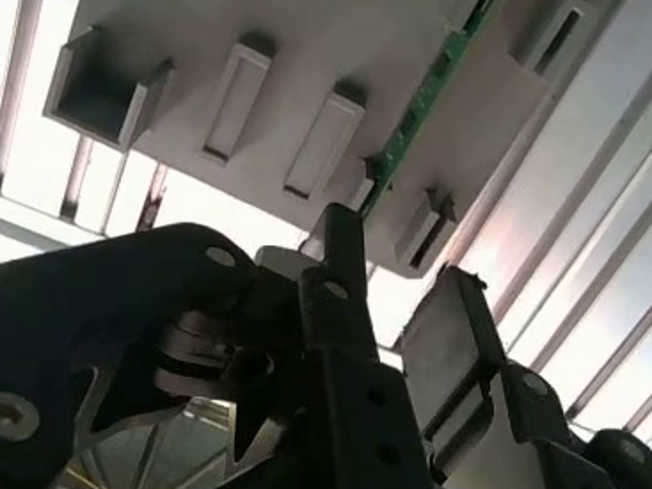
Q: What's the z-distance of point (x=597, y=232) from the camera?
[A] 30.7 inches
[B] 14.6 inches
[C] 64.5 inches
A: B
Q: Estimate how far from the lens point (x=492, y=176) is.
[A] 14.2 inches
[B] 22.3 inches
A: A
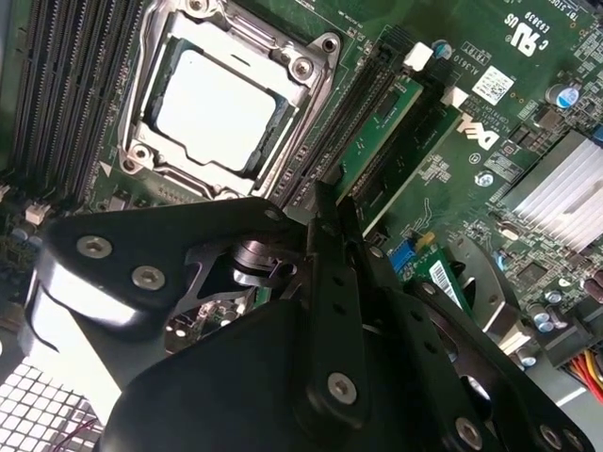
Q: What's the z-distance of point (x=438, y=249) from the camera?
[A] 1.6 inches
[B] 2.5 inches
[C] 4.1 inches
[D] 6.7 inches
A: D
Q: Estimate how far from the lens point (x=475, y=52) is.
[A] 10.9 inches
[B] 3.1 inches
[C] 1.6 inches
[D] 5.8 inches
A: D
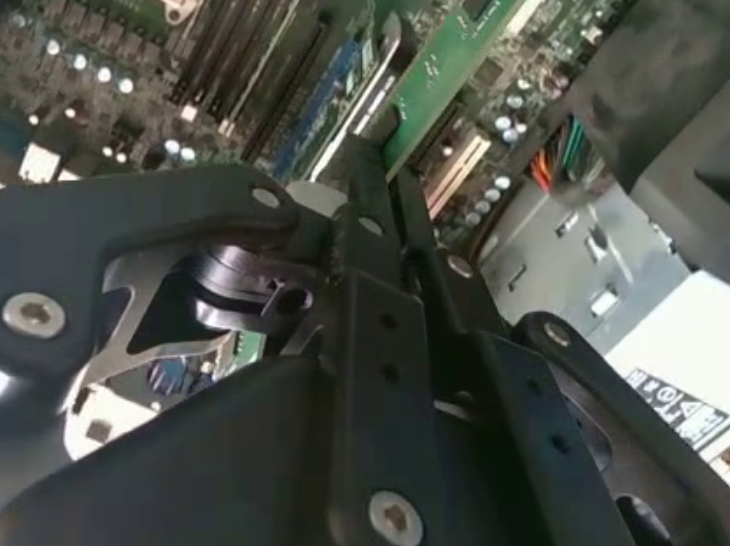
Q: What's the z-distance of point (x=715, y=357) from the camera?
[A] 2.3 inches
[B] 6.5 inches
[C] 3.9 inches
[D] 10.8 inches
A: D
Q: Estimate how far from the lens point (x=634, y=88) is.
[A] 6.3 inches
[B] 3.5 inches
[C] 1.9 inches
[D] 11.3 inches
A: D
